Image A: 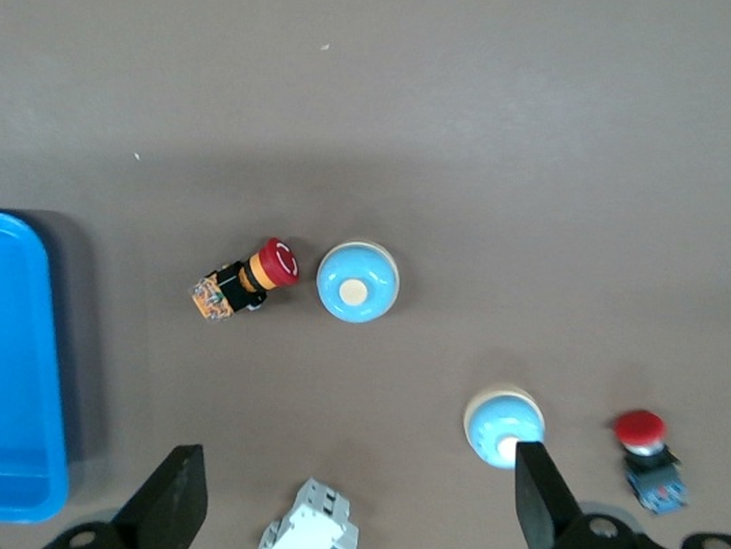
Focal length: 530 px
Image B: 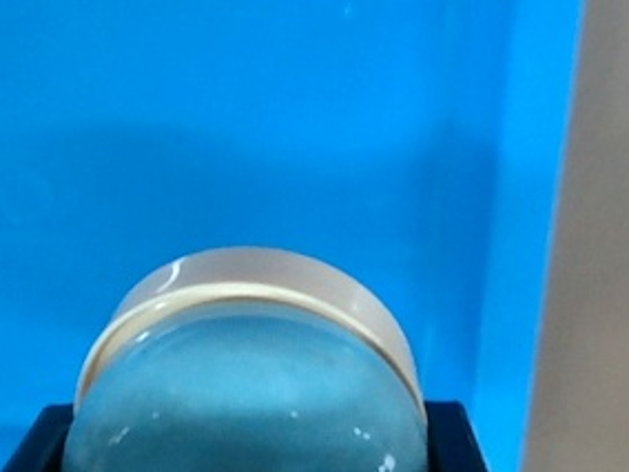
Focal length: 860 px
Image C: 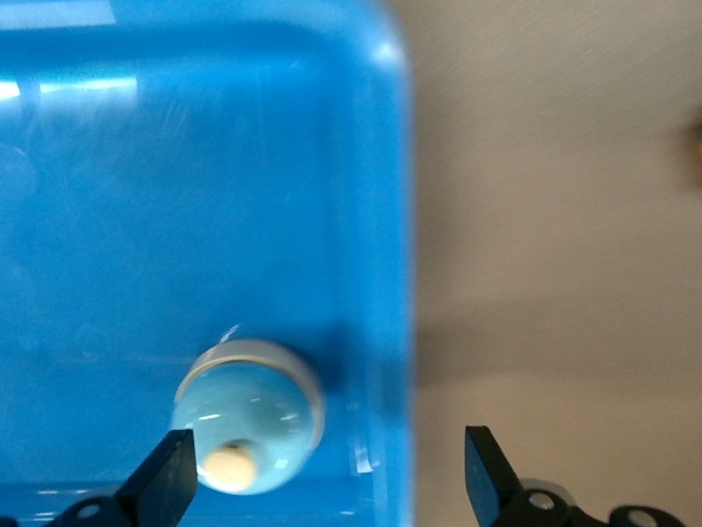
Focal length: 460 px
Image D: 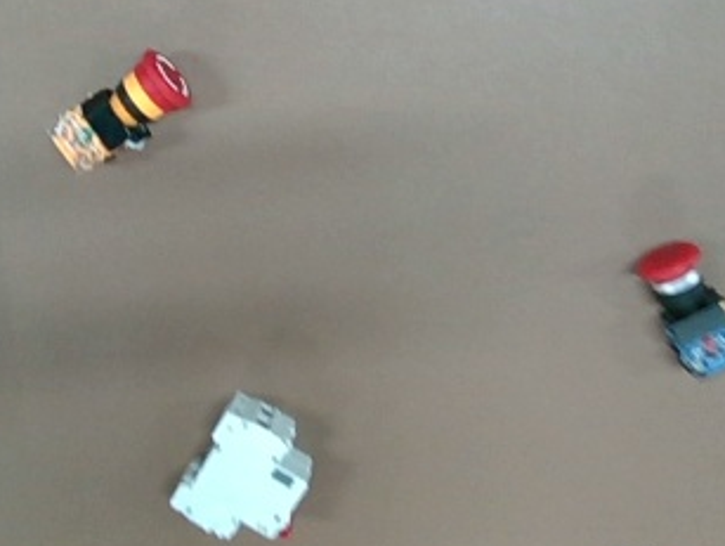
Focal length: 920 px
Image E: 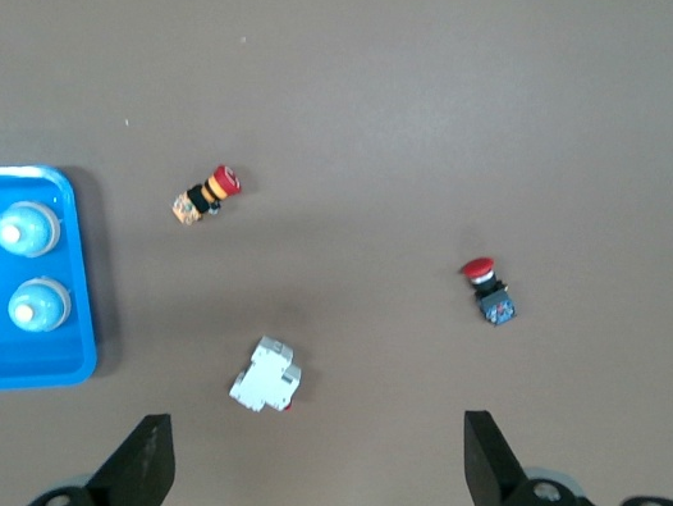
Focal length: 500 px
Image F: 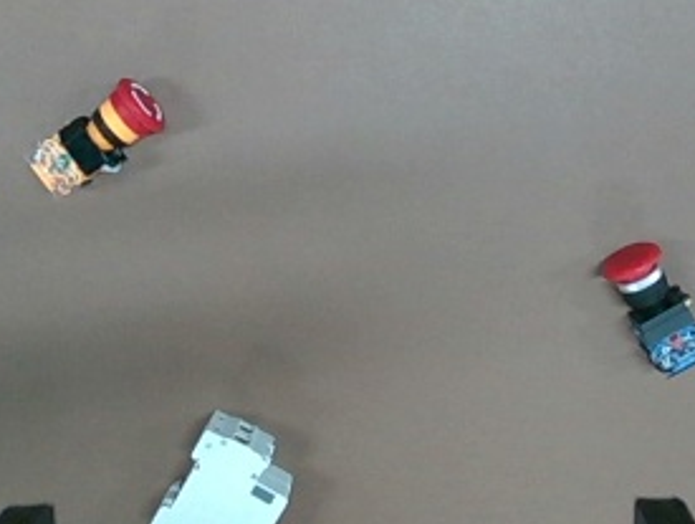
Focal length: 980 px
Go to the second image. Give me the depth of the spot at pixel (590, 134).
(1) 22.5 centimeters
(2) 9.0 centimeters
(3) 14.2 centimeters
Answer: 1
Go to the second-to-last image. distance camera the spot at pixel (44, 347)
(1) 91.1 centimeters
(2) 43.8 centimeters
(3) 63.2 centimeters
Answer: 3
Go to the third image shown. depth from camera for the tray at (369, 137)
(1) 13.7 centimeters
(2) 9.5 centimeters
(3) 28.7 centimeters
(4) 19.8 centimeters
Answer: 1
